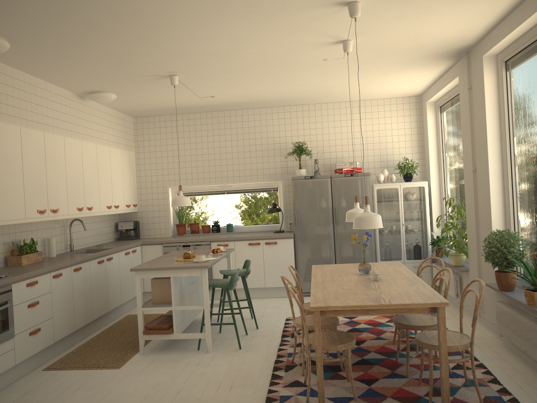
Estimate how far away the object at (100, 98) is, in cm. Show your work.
Edges: (87, 95), (116, 98)
Physical span ≈ 37.2 cm
Span in pixels = √((116 - 87)² + (98 - 95)²) = 29 px
Focal length ≈ 470 px
Depth = focal length × physical span / span in pixels = 470 × 37.2 / 29 = 602.9 cm
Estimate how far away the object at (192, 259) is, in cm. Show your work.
Edges: (175, 259), (205, 258)
Physical span ≈ 33.1 cm
Span in pixels = √((205 - 175)² + (259 - 258)²) = 30 px
Depth = focal length × physical span / span in pixels = 470 × 33.1 / 30 = 518.6 cm
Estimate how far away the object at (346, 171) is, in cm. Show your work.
Edges: (334, 171), (362, 170)
Physical span ≈ 41.1 cm
Span in pixels = √((362 - 334)² + (171 - 170)²) = 28 px
Depth = focal length × physical span / span in pixels = 470 × 41.1 / 28 = 689.9 cm
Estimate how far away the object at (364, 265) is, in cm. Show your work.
Edges: (366, 230), (365, 274)
Physical span ≈ 39.1 cm
Span in pixels = √((366 - 365)² + (274 - 230)²) = 44 px
Depth = focal length × physical span / span in pixels = 470 × 39.1 / 44 = 417.7 cm
